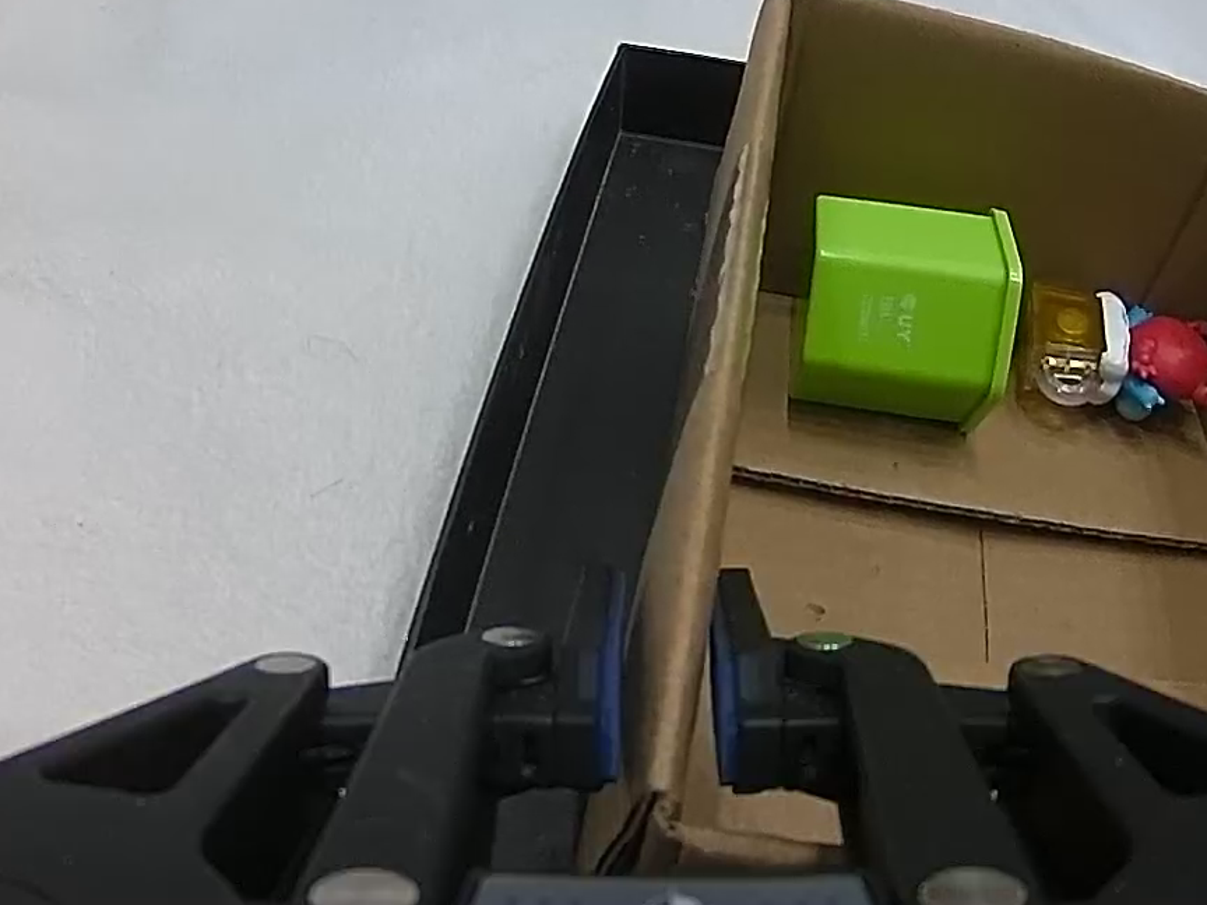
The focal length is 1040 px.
For the green cube @ (900, 328) to be centred across the width of the image, it must move to the left.
The yellow block @ (1061, 352) is offset from the green cube @ (900, 328), in the camera's directions, by 51 millimeters to the right, 6 millimeters down and 29 millimeters forward.
